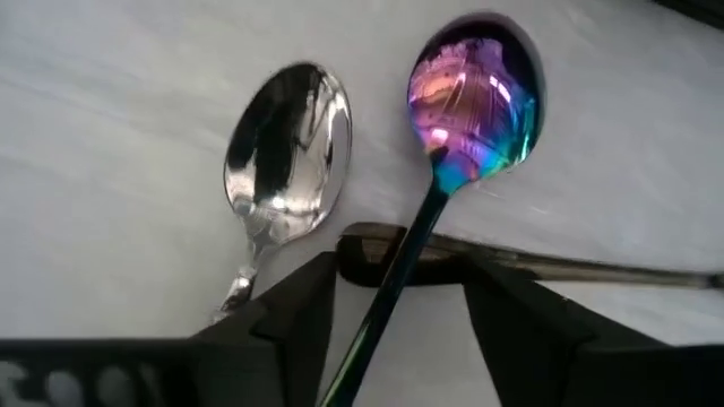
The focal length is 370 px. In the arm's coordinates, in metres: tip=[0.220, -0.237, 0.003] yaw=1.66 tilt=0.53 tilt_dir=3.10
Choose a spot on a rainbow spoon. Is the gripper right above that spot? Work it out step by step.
Rainbow spoon: at (475, 95)
Going straight down, the gripper lands at: (402, 268)
Gap right in the image: about 0.017 m
Gap up in the image: about 0.047 m
Image right, in the arm's axes = (cos(yaw), sin(yaw)) = (cos(1.66), sin(1.66)) = (-0.089, 0.996)
Image up, in the arm's axes = (-sin(yaw), cos(yaw)) = (-0.996, -0.089)
Move = gap right * image right + gap up * image up = 0.017 * (-0.089, 0.996) + 0.047 * (-0.996, -0.089) = (-0.048, 0.013) m
Target = tip + move = (0.220, -0.237) + (-0.048, 0.013) = (0.172, -0.224) m
Length of the move = sqrt((-0.048)^2 + 0.013^2) = 0.050 m
Lined up (within 0.02 m)? 0.050 >= 0.02, so no
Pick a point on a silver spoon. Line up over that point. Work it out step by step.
Silver spoon: at (289, 140)
Going straight down, the gripper lands at: (402, 268)
Gap right in the image: about -0.034 m
Gap up in the image: about 0.036 m
Image right, in the arm's axes = (cos(yaw), sin(yaw)) = (cos(1.66), sin(1.66)) = (-0.089, 0.996)
Image up, in the arm's axes = (-sin(yaw), cos(yaw)) = (-0.996, -0.089)
Move = gap right * image right + gap up * image up = -0.034 * (-0.089, 0.996) + 0.036 * (-0.996, -0.089) = (-0.033, -0.037) m
Target = tip + move = (0.220, -0.237) + (-0.033, -0.037) = (0.187, -0.274) m
Length of the move = sqrt((-0.033)^2 + (-0.037)^2) = 0.050 m
Lined up before moving (within 0.02 m)? 0.050 >= 0.02, so no
